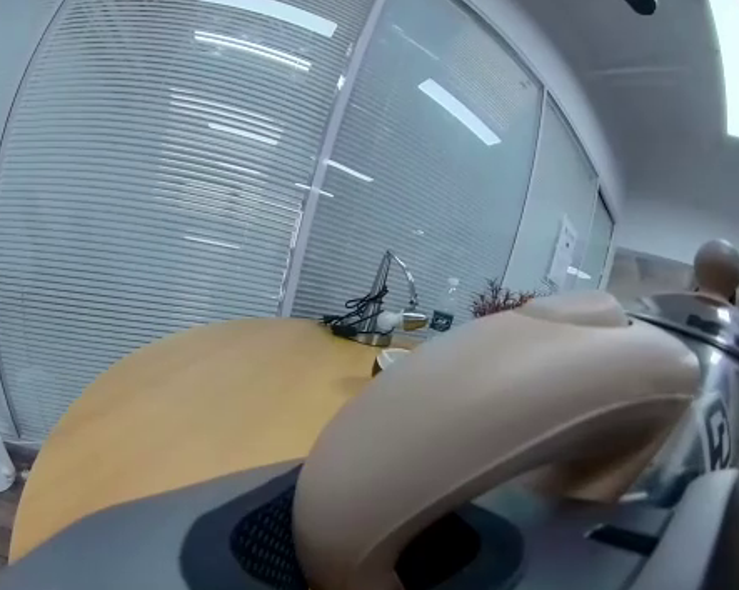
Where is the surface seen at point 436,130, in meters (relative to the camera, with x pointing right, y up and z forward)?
(0.263, 0.650, 0.923)

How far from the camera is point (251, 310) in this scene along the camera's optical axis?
74.8 centimetres

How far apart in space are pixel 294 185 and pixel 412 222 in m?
0.446

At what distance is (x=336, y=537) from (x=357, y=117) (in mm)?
984

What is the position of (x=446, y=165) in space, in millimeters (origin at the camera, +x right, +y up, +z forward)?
(308, 526, 977)

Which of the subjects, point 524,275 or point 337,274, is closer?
point 337,274

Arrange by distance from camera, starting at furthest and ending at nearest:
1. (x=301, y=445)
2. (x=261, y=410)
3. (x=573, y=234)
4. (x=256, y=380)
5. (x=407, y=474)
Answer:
1. (x=573, y=234)
2. (x=256, y=380)
3. (x=261, y=410)
4. (x=301, y=445)
5. (x=407, y=474)

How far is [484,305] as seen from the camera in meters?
0.642

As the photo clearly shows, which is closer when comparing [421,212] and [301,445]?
[301,445]

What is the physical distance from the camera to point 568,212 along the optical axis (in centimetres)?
156.8

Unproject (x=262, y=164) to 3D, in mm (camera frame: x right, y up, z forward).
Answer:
(-303, 395, 682)

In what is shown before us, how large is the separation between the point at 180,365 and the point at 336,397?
216mm

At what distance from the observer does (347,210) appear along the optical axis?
32.65 inches

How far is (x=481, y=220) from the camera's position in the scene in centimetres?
112.9

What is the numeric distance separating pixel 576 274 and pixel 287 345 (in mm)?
2387

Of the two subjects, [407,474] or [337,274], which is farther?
[337,274]

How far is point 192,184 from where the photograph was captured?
23.51 inches

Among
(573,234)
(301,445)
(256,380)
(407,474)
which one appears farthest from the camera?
(573,234)

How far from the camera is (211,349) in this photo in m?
0.350

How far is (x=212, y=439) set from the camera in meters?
0.175

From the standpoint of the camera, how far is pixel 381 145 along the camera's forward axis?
0.836 meters

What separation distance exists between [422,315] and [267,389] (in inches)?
16.72

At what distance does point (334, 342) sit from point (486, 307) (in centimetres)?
40.3
